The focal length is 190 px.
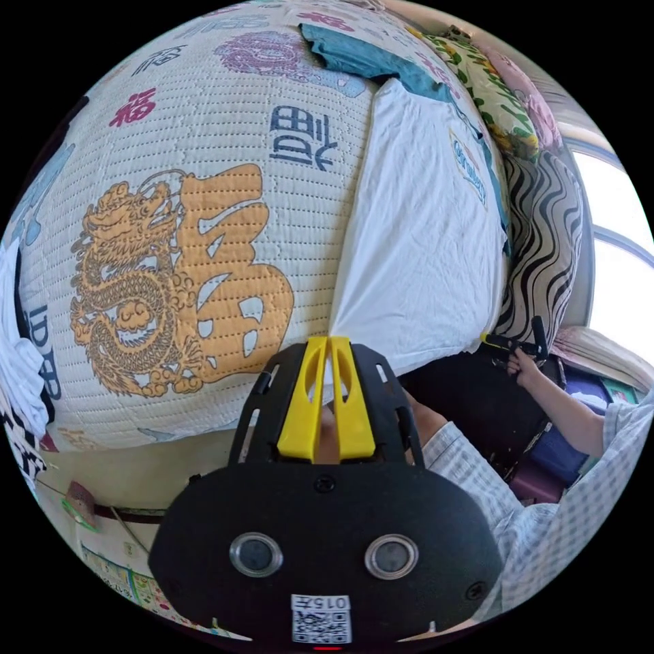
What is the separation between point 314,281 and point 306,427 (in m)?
0.121

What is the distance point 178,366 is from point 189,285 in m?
0.059

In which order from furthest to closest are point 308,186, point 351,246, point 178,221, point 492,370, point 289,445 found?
point 492,370
point 351,246
point 308,186
point 178,221
point 289,445

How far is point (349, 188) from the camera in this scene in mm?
146

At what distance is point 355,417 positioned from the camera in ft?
0.235

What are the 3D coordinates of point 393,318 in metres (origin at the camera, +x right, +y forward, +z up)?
(0.074, 0.217, 0.018)

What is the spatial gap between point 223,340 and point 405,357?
222mm

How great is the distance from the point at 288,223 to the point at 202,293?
83 millimetres

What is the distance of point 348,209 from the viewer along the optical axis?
15.3cm

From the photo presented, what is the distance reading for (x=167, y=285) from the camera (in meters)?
0.101

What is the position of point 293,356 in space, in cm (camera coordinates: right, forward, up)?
(-2.0, 10.3, -1.2)

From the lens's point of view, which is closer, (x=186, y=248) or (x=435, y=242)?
(x=186, y=248)

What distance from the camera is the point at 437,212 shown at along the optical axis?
0.697 feet

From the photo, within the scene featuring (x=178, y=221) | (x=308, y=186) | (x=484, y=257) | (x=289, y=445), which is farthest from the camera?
(x=484, y=257)

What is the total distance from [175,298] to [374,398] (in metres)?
0.138

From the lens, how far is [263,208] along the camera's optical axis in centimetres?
12.0

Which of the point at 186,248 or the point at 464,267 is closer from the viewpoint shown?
the point at 186,248

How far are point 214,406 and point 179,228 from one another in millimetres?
136

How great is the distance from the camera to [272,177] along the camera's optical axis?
0.114 m

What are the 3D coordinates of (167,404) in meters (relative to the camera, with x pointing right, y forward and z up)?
(-0.125, 0.110, -0.054)

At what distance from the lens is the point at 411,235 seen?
198mm

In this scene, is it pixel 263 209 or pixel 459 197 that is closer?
pixel 263 209

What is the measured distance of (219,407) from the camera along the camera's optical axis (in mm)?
135
